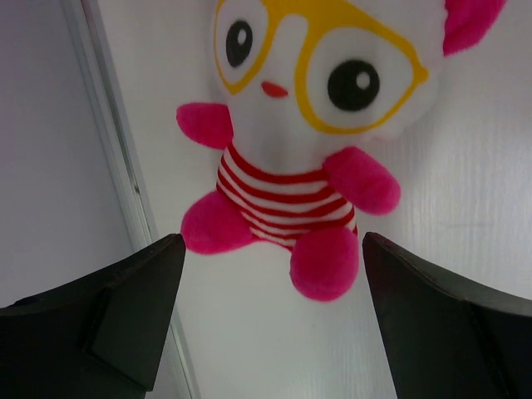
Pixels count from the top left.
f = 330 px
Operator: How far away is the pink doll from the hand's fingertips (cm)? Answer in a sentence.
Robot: From the fingertips, the distance to the pink doll comes to 7.3 cm.
